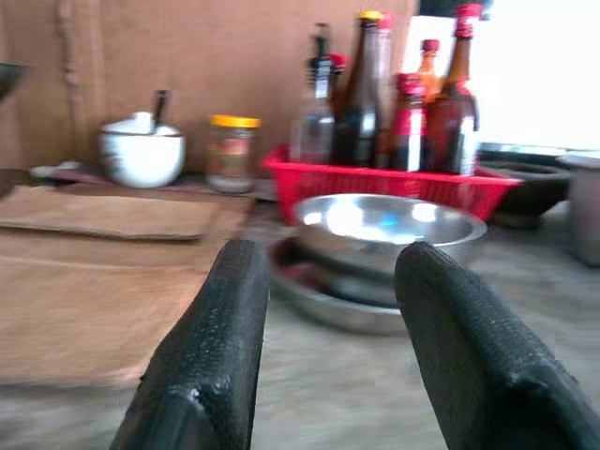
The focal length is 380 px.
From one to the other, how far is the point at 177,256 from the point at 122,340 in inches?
5.21

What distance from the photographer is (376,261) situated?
0.255 m

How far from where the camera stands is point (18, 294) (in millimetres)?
257

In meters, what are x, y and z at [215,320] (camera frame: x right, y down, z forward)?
(-0.015, 0.017, 0.066)

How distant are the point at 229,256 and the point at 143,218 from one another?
36.9 centimetres

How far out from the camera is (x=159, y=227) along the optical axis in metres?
0.401

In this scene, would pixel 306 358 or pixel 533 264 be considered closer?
pixel 306 358

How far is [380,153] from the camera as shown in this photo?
495mm

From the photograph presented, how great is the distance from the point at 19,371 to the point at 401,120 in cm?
43.7

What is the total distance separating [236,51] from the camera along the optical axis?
62.9cm

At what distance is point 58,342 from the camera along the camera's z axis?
0.681 ft

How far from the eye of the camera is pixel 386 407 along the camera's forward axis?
7.59 inches

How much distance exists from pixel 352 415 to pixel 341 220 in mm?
188

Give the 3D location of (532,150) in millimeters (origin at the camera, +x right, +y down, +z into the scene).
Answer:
(413, -124, 669)

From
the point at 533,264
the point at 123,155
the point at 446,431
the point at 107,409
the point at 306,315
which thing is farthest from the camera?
the point at 123,155

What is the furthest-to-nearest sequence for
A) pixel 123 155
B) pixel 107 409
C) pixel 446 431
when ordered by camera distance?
pixel 123 155 > pixel 107 409 > pixel 446 431

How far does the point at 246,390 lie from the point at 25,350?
19.4cm

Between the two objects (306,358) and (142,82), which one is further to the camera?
(142,82)

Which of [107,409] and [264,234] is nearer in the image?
[107,409]

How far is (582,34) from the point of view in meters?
0.618

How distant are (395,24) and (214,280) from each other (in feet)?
2.108

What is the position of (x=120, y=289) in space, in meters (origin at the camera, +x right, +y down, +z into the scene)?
(-0.131, 0.050, 0.276)

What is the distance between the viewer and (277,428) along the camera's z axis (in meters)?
0.174
